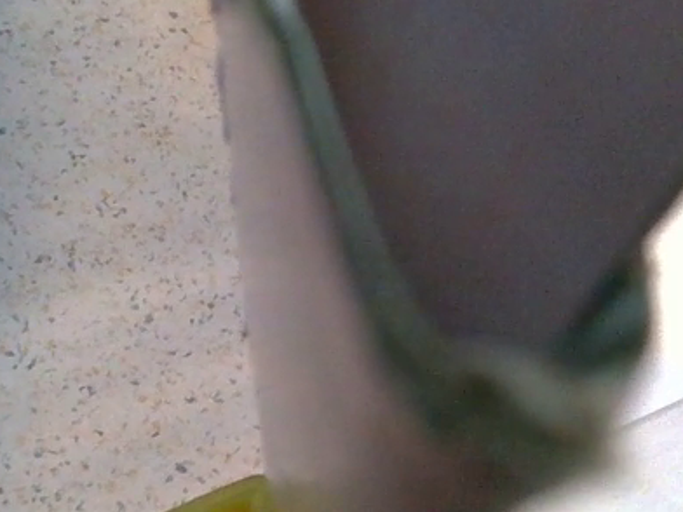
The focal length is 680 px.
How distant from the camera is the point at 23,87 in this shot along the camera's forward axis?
257 millimetres

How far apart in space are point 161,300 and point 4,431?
0.252 ft

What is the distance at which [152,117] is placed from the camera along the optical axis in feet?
0.96

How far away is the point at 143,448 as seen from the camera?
24.2cm

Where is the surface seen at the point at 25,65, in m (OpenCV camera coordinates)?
(-0.126, -0.076, 0.261)

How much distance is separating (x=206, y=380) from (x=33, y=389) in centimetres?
6.8

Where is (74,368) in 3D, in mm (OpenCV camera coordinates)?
(-96, 40, 235)

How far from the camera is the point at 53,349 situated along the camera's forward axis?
23.2cm

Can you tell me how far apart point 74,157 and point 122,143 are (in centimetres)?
2.4

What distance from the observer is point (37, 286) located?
0.774 feet

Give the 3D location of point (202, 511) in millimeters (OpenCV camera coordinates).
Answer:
(-16, 30, 78)

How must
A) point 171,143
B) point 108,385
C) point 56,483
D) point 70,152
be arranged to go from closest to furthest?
point 56,483 < point 108,385 < point 70,152 < point 171,143

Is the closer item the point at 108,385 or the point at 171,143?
the point at 108,385

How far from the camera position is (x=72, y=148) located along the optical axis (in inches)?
10.31

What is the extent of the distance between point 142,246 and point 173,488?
9.5 centimetres

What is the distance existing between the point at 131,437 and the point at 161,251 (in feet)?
0.25

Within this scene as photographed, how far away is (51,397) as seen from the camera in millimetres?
227

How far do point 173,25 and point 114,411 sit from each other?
0.18 meters

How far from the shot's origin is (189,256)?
0.28m

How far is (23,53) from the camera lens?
26.2 centimetres

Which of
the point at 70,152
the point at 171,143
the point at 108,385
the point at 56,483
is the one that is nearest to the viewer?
the point at 56,483
